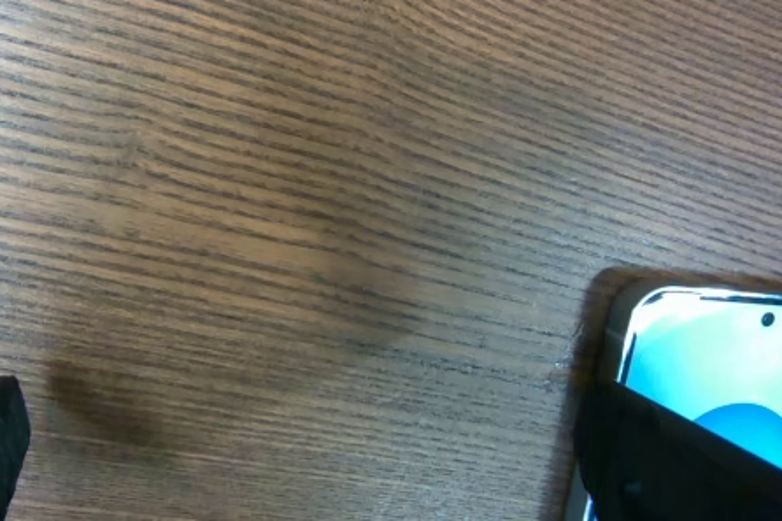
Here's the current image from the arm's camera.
<question>How far do the arm's fingertips sit from the phone (mm)? Leave out the unit.</question>
<answer>107</answer>
